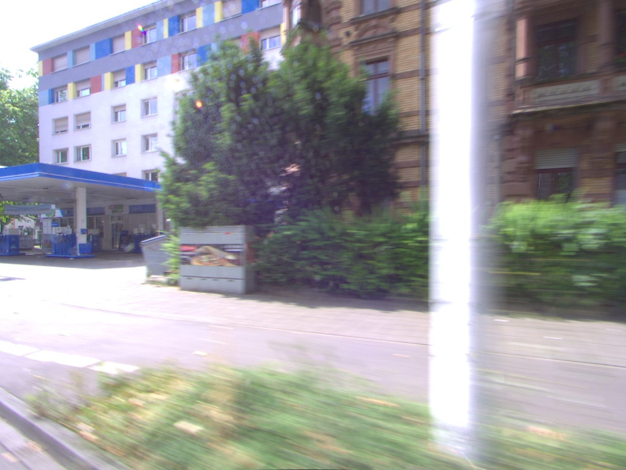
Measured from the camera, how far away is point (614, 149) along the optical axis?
1099 cm

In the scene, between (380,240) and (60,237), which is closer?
(380,240)

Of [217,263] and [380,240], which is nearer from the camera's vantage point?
[380,240]

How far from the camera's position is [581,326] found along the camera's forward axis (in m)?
5.93

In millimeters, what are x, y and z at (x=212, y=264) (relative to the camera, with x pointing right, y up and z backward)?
(-2456, -683, -9307)

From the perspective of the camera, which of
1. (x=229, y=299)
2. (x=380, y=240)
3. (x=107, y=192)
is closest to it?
(x=380, y=240)

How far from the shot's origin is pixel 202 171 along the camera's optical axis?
10072 millimetres

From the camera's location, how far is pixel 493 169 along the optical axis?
205 cm

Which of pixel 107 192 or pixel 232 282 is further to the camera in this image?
pixel 107 192

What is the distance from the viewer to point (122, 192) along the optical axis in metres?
27.2

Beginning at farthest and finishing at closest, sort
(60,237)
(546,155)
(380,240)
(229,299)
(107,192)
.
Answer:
(107,192) → (60,237) → (546,155) → (229,299) → (380,240)

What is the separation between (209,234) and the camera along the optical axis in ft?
30.7

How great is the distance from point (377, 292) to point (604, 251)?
12.8 feet

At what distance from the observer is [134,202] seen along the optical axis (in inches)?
1259

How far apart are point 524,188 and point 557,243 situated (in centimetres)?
597

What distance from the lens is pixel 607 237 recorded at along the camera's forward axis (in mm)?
6330

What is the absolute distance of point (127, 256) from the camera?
25.0 metres

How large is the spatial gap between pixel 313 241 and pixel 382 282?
5.67ft

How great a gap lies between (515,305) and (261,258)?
548 cm

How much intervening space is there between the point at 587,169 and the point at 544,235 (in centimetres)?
631

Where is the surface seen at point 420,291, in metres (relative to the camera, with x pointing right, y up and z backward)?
(2.13, -1.08, -7.68)

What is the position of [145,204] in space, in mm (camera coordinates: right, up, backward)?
(-13874, 2438, -31467)

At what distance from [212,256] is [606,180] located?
11.1 metres
